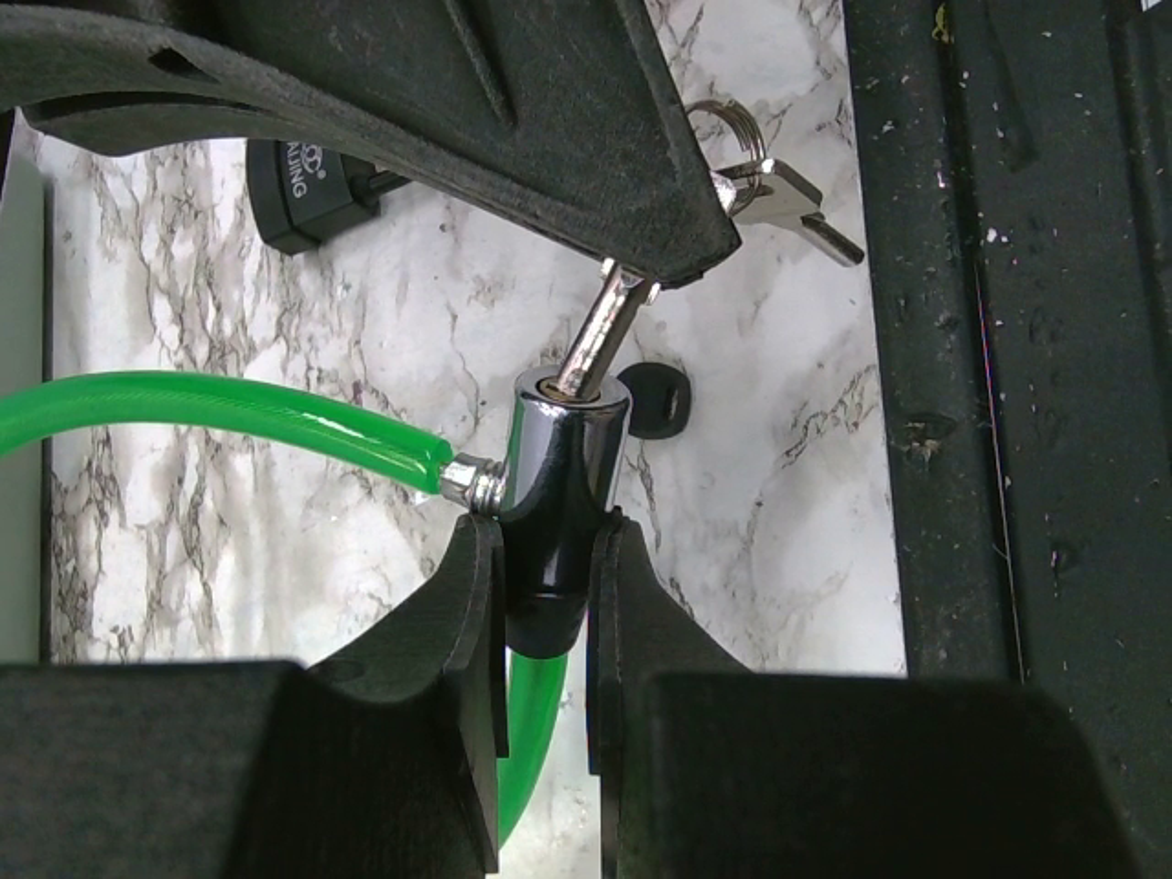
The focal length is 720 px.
> If I put my fingers on the right side of the cylinder at [563, 458], from the camera's view, are they between the cylinder at [563, 458] and the silver key at [788, 202]?
yes
> Suppose a bug flipped the camera feed horizontally. Would the silver key at [788, 202] then show up to the left or right of the cylinder at [563, 458]?
left
